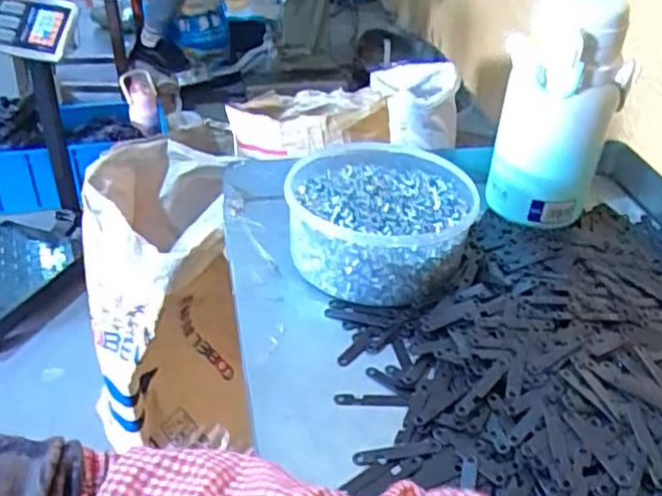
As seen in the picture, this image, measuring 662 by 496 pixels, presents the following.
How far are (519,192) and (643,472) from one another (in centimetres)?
29.4

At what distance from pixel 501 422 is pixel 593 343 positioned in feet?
0.311

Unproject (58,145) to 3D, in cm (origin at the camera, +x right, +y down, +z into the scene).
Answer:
(-75.5, -28.6, 189.8)

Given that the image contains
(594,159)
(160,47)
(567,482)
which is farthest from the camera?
(160,47)

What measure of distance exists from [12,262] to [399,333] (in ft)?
5.165

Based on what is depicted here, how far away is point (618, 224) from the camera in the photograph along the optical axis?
62.1cm

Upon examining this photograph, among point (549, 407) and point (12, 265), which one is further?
point (12, 265)

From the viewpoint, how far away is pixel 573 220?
24.15 inches

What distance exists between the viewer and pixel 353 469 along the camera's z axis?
398mm

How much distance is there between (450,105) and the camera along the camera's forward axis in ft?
7.444

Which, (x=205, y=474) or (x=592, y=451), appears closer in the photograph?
(x=205, y=474)

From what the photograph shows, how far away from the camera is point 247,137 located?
1434mm

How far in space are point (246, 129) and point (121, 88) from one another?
3.436ft

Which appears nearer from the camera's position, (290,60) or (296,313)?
(296,313)

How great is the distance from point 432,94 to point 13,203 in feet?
4.545

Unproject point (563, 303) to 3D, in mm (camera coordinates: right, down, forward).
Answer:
(170, 41, 492)

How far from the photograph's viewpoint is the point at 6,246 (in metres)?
1.812

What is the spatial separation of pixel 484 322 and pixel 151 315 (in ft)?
2.295

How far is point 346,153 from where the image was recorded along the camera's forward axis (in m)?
0.610

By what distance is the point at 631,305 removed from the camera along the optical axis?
19.43 inches

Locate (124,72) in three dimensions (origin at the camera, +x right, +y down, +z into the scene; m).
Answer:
(-0.674, -0.572, 2.227)

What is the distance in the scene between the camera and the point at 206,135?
5.774 feet

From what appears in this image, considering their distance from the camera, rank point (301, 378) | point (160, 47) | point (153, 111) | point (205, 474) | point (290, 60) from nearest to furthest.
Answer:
point (205, 474) < point (301, 378) < point (153, 111) < point (160, 47) < point (290, 60)
